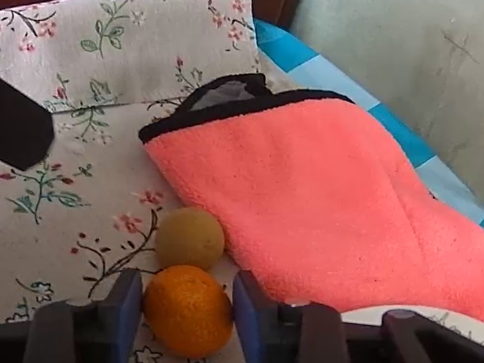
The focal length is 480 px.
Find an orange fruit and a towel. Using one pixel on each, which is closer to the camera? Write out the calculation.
Orange fruit: at (189, 313), depth ≈ 13.4 cm
Towel: at (321, 207), depth ≈ 19.7 cm
Comparison: 13.4 < 19.7
Closer: orange fruit
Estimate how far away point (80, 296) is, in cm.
17.5
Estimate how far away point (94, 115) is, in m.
0.26
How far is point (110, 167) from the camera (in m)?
0.23
